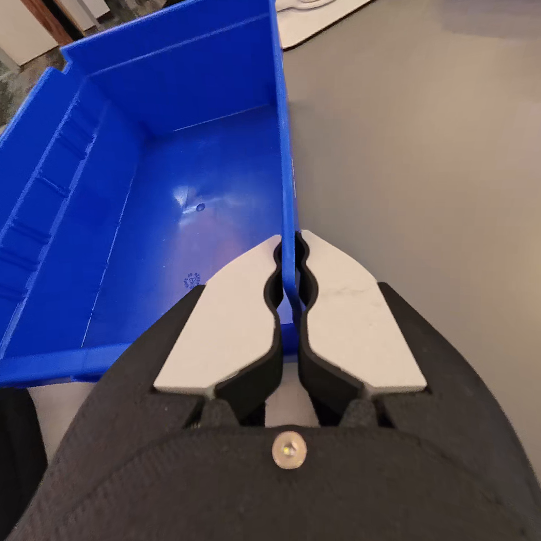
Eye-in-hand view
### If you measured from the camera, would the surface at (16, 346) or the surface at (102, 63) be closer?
The surface at (16, 346).

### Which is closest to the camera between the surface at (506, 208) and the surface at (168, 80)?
Closer: the surface at (506, 208)

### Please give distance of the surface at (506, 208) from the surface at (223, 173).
That's roughly 9.4 inches.

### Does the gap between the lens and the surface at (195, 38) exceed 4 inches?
Yes.

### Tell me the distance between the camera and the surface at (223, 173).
That's 10.8 inches.

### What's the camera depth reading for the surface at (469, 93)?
Looks like 8.9 inches.

